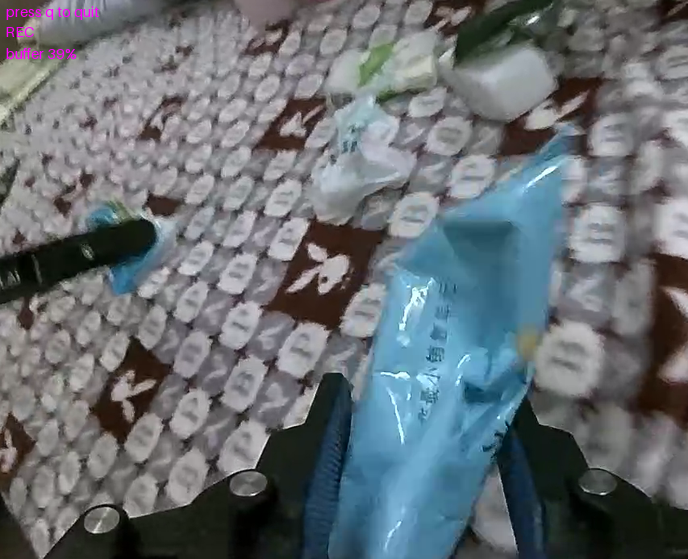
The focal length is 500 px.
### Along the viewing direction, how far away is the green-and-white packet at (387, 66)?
11.9 inches

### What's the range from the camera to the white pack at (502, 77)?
8.8 inches

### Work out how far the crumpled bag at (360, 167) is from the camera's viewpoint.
10.2 inches

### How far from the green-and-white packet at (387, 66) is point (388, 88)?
0.7 inches

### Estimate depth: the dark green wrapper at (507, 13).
8.4 inches

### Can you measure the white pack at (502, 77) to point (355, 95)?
4.5 inches

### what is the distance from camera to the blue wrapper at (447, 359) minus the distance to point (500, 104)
-5.0 inches

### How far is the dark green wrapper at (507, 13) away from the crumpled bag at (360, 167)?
4.4 inches

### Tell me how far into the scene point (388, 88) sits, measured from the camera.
11.8 inches

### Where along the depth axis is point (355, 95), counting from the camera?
12.2 inches

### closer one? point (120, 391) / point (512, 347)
Point (512, 347)

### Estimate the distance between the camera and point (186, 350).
10.9 inches

